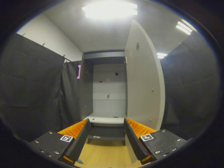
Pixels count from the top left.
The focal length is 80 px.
### From where this photo was taken, how far away is the spot at pixel (x=105, y=88)? [inches]
12.8

### Depth to the cabinet seen at (x=106, y=88), please. [inches]
12.8

### From the camera, how far is the spot at pixel (x=97, y=106)? [inches]
12.1

